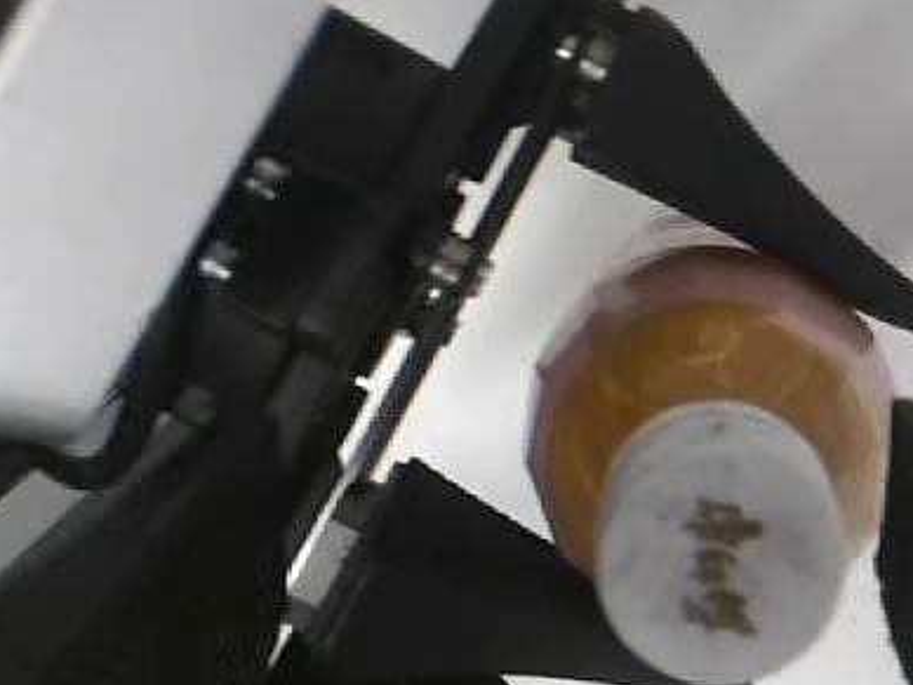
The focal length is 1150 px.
Suppose the photo fades out column by column, beginning on the left. Is the cap at <725, 542> gone before the middle of the picture?
no

Were the photo printed and hung upside down on a wall, which of the cap at <725, 542> or the bottle at <711, 429> would be seen nearer the ceiling?
the cap

